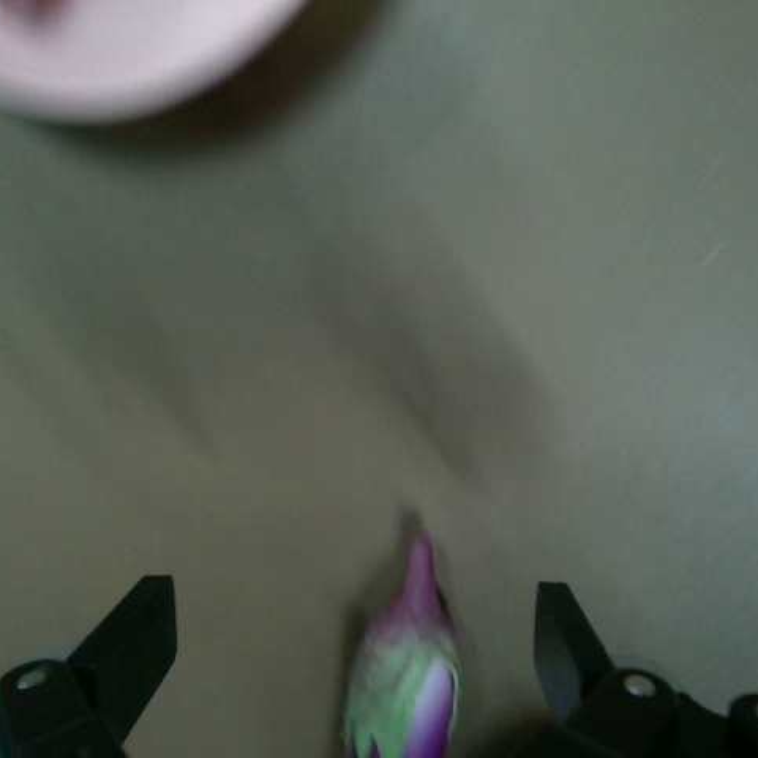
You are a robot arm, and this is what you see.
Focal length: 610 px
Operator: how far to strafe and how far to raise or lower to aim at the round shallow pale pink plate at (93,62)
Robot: left: 3.5 inches; up: 6.5 inches
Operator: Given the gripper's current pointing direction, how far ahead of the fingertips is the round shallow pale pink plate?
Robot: 2.0 inches
